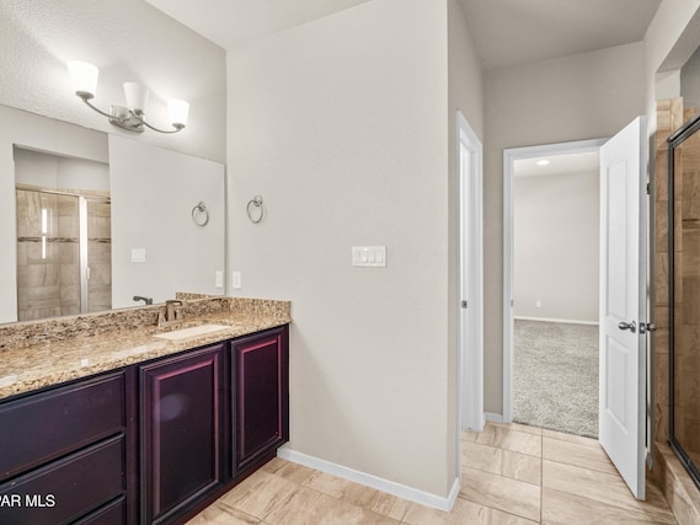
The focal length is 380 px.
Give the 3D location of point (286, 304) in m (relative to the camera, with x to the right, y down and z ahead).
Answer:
(-0.41, 0.27, 2.46)

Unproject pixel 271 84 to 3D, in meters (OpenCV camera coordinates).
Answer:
(-0.52, -1.18, 2.52)

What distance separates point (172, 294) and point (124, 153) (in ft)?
2.87

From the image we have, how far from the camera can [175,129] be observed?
2449 millimetres

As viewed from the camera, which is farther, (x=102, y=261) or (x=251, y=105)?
(x=251, y=105)

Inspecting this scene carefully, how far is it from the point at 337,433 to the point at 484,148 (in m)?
2.35

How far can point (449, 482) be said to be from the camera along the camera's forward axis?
1973mm

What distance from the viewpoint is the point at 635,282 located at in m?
2.03

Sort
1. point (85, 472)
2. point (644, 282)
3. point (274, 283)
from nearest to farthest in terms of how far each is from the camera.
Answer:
point (85, 472) → point (644, 282) → point (274, 283)

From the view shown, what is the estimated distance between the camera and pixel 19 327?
173 centimetres

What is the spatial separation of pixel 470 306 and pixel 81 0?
9.64 feet

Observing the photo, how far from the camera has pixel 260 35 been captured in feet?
8.28

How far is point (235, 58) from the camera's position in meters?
2.68

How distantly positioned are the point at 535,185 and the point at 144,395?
24.4ft

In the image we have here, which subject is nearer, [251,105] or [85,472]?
[85,472]

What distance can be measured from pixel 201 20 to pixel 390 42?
48.0 inches

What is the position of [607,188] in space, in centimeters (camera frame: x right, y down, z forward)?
(169, -48, 243)

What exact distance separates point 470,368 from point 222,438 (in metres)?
1.79

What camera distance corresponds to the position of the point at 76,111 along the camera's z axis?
1.98 m

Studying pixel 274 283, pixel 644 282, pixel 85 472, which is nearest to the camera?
pixel 85 472

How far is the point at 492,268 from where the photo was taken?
9.76 ft

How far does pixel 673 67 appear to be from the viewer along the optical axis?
2116mm

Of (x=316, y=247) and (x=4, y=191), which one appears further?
(x=316, y=247)
